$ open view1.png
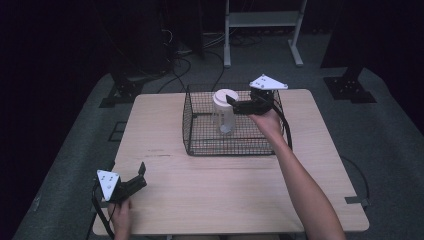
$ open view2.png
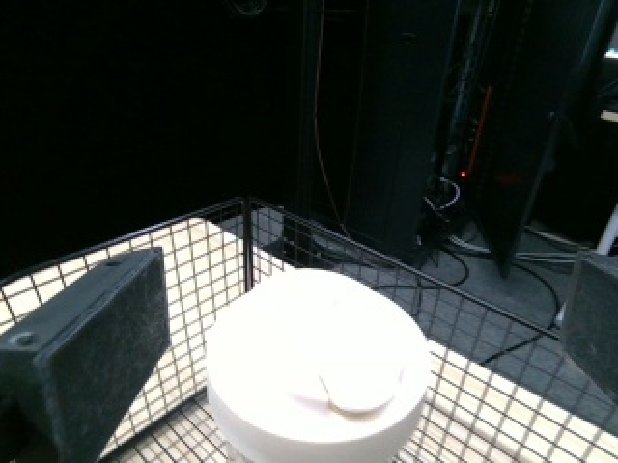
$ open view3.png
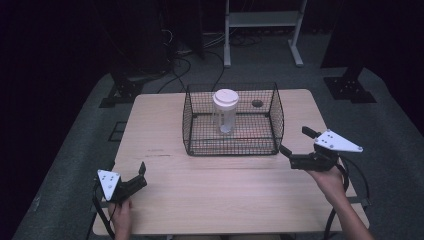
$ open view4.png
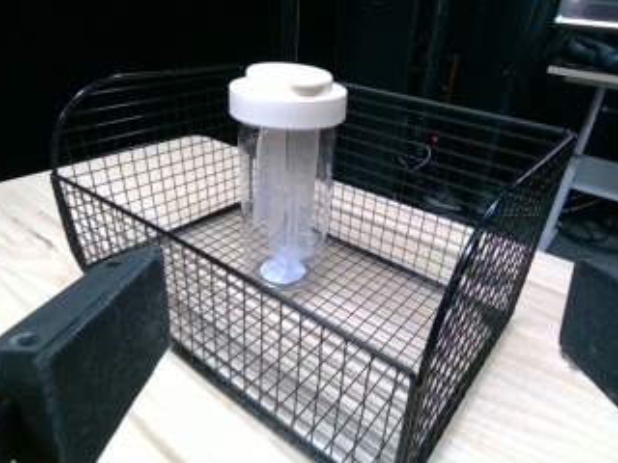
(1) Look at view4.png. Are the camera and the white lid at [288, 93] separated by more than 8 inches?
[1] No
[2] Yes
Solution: 2
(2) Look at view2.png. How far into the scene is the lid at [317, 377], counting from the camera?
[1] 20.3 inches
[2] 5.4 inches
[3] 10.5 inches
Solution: 2
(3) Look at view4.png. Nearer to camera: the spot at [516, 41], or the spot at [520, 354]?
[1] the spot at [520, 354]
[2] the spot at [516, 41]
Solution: 1
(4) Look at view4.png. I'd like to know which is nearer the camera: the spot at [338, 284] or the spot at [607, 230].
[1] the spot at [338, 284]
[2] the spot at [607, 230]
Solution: 1
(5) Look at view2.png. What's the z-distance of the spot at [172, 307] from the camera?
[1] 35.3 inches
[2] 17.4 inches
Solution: 2
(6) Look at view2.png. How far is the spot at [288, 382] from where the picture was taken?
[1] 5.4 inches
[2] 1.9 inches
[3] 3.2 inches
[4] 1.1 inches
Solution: 1
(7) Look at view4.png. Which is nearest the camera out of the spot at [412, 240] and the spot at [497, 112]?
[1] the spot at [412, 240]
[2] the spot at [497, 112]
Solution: 1
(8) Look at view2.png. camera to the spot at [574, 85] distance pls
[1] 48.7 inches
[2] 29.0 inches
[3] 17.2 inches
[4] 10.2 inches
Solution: 1
